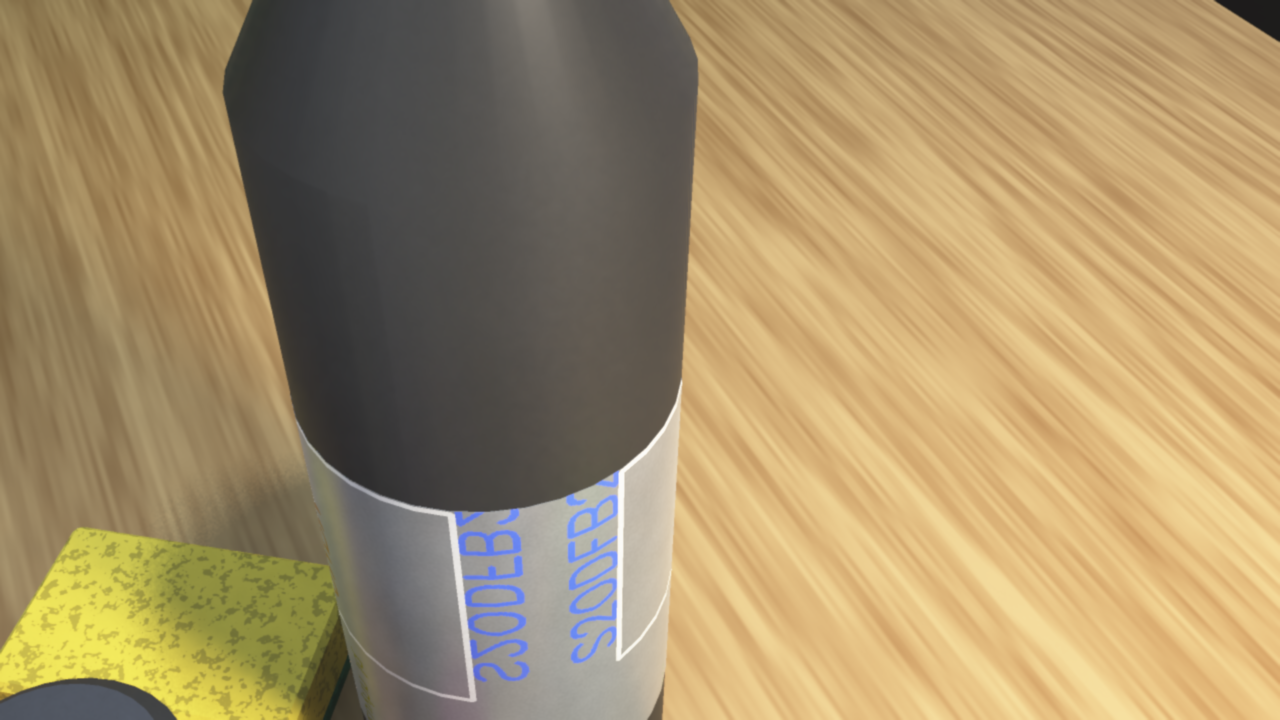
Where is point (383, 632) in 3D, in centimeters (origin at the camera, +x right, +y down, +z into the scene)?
(-6.0, 6.4, 31.9)

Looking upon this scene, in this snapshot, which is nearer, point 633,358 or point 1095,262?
point 633,358

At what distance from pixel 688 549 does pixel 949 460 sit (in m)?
0.106

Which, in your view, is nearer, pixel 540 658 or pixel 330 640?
pixel 540 658

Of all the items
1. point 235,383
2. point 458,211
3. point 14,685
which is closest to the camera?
point 458,211

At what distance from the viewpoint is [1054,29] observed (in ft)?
2.368

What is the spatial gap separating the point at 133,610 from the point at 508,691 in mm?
147

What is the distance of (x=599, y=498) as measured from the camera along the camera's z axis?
28.8 cm

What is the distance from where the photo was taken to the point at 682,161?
252 millimetres

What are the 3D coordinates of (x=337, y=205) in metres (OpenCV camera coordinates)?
(-0.051, -0.026, 0.228)

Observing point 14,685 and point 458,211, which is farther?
point 14,685

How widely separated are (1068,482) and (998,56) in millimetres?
291

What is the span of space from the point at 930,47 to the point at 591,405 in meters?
0.498

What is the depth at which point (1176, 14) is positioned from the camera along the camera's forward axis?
0.736 meters

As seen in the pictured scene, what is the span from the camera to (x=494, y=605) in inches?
11.79

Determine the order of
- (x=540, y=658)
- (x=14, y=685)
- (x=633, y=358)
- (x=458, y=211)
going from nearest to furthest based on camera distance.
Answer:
(x=458, y=211) < (x=633, y=358) < (x=540, y=658) < (x=14, y=685)

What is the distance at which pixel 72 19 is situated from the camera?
27.96 inches

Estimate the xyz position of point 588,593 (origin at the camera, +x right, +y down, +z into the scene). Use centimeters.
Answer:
(-1.2, 5.3, 30.8)

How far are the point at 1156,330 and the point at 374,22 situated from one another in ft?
1.382

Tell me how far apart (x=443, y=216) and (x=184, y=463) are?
11.92 inches

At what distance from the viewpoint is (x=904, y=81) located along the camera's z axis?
2.240 feet

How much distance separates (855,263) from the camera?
579 millimetres

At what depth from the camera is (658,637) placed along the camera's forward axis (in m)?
0.356
